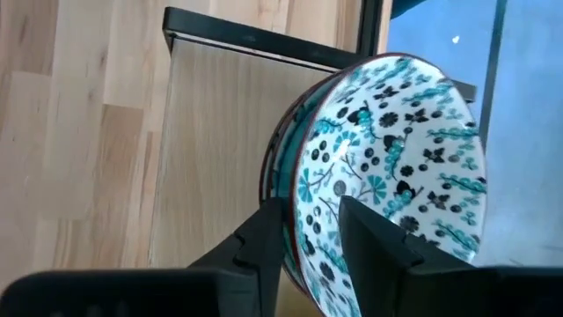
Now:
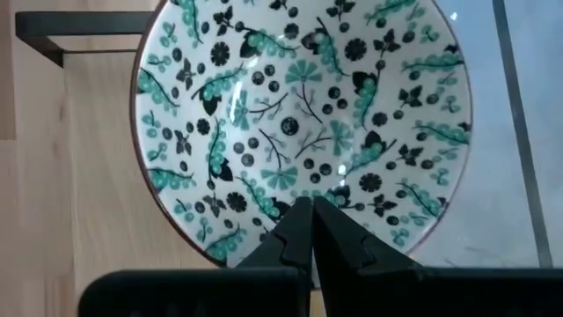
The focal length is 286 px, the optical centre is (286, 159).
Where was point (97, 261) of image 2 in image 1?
[171, 231]
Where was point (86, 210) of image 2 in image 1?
[170, 185]
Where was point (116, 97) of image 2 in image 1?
[214, 89]
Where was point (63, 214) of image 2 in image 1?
[87, 162]
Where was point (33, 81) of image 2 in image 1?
[79, 20]
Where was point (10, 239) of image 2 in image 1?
[31, 176]
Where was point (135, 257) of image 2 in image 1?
[204, 234]
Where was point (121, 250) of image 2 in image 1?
[194, 226]
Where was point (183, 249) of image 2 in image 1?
hidden
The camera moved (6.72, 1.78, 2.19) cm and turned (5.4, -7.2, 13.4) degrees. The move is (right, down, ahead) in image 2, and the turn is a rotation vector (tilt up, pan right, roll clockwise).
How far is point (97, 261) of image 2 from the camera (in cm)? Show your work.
In image 1: (171, 231)
Lens distortion: small
Without the rotation = (171, 231) rotated by (-5.4, 7.2, -13.4) degrees = (230, 278)
Disparity in x = 230 - 97 = 133 px
Pixels from centre = 230 - 286 = -56 px
Depth = (focal length × move right - pixels from centre × move ahead) / disparity = (286 × 6.72 - (-56) × 2.19) / 133 = (1921.92 - (-122.64)) / 133 = 2044.56 / 133 = 15.4 cm
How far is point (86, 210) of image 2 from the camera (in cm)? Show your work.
In image 1: (170, 185)
Lens distortion: small
Without the rotation = (170, 185) rotated by (-5.4, 7.2, -13.4) degrees = (220, 232)
Disparity in x = 220 - 86 = 134 px
Pixels from centre = 220 - 286 = -66 px
Depth = (focal length × move right - pixels from centre × move ahead) / disparity = (286 × 6.72 - (-66) × 2.19) / 134 = (1921.92 - (-144.54)) / 134 = 2066.46 / 134 = 15.4 cm
